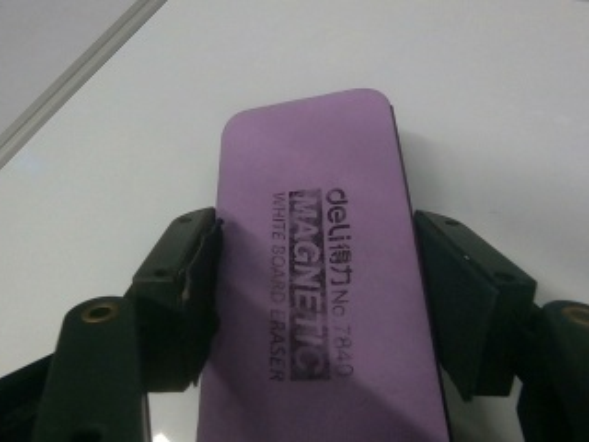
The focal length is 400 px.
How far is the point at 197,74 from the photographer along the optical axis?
181 mm

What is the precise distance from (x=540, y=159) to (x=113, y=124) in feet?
0.554

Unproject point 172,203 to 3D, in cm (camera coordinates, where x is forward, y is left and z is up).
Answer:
(15.0, 4.7, 0.7)

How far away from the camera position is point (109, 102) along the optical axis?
18.6 centimetres

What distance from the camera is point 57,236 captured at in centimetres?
15.5

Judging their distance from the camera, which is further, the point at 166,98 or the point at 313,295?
the point at 166,98

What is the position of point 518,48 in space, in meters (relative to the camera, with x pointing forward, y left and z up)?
(0.147, -0.080, 0.062)

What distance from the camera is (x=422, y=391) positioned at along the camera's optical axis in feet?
0.235

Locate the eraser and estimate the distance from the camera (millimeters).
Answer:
(317,185), 93 millimeters

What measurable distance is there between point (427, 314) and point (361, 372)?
0.055ft

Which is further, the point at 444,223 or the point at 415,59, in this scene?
the point at 415,59

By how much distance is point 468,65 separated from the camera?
0.149 meters

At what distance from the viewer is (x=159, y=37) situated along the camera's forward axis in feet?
0.658

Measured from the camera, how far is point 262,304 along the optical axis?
0.084m

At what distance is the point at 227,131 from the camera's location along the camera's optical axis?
0.108m

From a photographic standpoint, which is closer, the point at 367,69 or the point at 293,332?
the point at 293,332

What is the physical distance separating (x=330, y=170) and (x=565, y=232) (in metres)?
0.072

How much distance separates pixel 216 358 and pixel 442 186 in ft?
0.290
